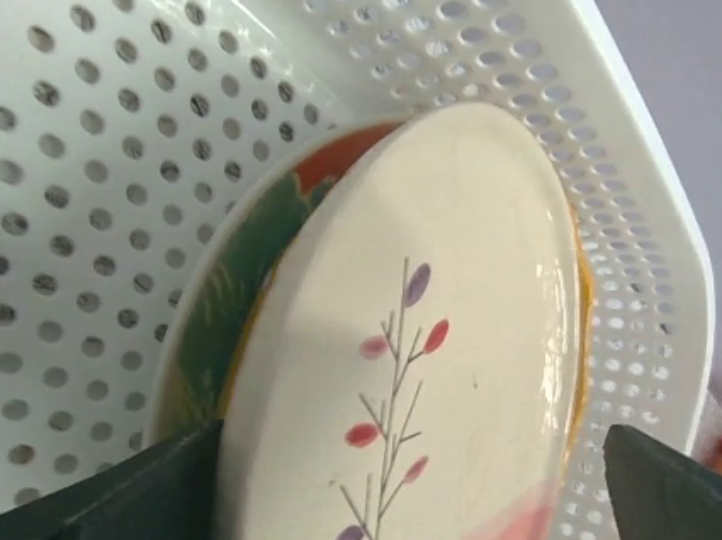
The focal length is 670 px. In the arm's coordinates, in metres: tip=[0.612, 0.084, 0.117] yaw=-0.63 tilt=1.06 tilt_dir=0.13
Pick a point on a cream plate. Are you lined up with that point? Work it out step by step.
Cream plate: at (398, 423)
Going straight down, the gripper lands at: (361, 423)
Offset right in the picture ≈ 0.017 m
Offset up in the picture ≈ -0.005 m
Picture right, in the arm's axes = (cos(yaw), sin(yaw)) = (cos(-0.63), sin(-0.63)) = (0.808, -0.589)
Picture up, in the arm's axes = (-sin(yaw), cos(yaw)) = (0.589, 0.808)
Move = offset right × picture right + offset up × picture up = 0.017 × (0.808, -0.589) + (-0.005) × (0.589, 0.808) = (0.011, -0.014) m
New position = tip + move = (0.612, 0.084) + (0.011, -0.014) = (0.623, 0.070) m
Length of the move = √(0.011² + (-0.014)²) = 0.018 m
Lined up (within 0.02 m)? 0.018 < 0.02, so yes
